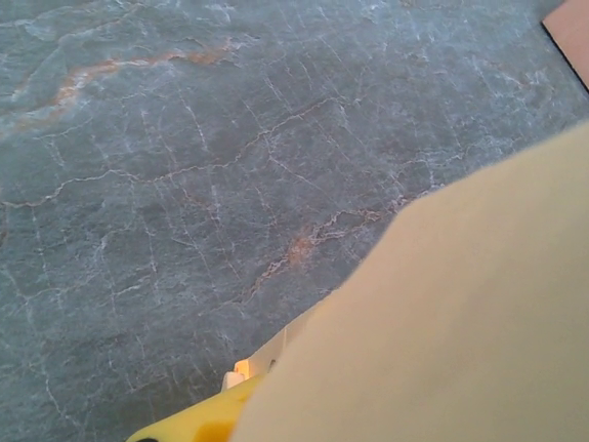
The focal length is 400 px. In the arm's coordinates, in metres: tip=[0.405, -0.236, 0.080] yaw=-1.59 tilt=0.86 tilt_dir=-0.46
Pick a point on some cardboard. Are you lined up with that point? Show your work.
Cardboard: pixel (580, 26)
Going straight down, the gripper lands at: (211, 387)
Error right in the picture: about 0.262 m
Error up in the picture: about 0.253 m
Picture right, in the arm's axes = (cos(yaw), sin(yaw)) = (cos(-1.59), sin(-1.59)) = (-0.019, -1.000)
Picture up, in the arm's axes = (-sin(yaw), cos(yaw)) = (1.000, -0.019)
Move = error right * picture right + error up * picture up = 0.262 * (-0.019, -1.000) + 0.253 * (1.000, -0.019) = (0.248, -0.267) m
New position = tip + move = (0.405, -0.236) + (0.248, -0.267) = (0.653, -0.503) m
Length of the move = sqrt(0.248^2 + (-0.267)^2) = 0.364 m
Lined up (within 0.02 m)? 0.364 >= 0.02, so no
